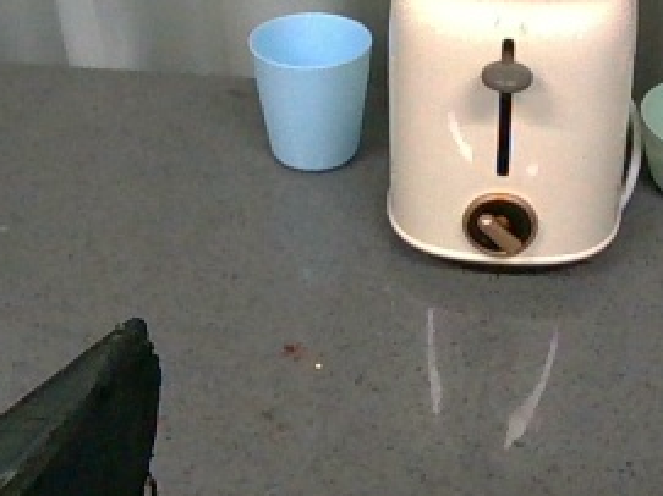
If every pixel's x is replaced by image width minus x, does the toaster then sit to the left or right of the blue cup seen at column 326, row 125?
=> Left.
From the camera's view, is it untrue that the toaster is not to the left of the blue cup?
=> No.
